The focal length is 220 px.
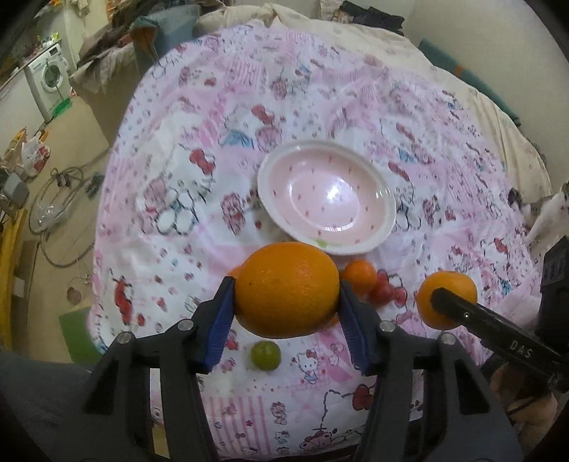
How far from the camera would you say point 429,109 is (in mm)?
508

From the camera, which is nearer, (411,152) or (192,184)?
(192,184)

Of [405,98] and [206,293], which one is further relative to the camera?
[405,98]

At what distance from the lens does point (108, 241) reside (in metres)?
0.241

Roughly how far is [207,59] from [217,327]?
1.780 ft

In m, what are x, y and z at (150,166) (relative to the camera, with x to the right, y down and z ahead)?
(-0.200, -0.092, 0.269)

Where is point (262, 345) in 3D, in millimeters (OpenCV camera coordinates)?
(-22, 111, 186)

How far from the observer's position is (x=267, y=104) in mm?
382

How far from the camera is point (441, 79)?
682 millimetres

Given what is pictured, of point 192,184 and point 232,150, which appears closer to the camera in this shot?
point 192,184

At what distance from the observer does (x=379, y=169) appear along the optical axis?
0.340m

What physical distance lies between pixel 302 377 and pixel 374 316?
15.4cm

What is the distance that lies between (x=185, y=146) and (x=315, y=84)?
0.357 m

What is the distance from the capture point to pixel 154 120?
1.027 ft

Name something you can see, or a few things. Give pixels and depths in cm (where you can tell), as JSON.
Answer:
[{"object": "cat", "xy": [548, 217]}, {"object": "empty pink plate", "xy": [325, 199], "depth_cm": 31.0}, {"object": "washing machine", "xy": [48, 80]}, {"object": "green fruit", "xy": [266, 355], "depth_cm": 17.8}]

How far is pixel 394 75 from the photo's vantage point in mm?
587

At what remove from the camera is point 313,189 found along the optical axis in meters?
0.314

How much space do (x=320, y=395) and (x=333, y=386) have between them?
0.055ft
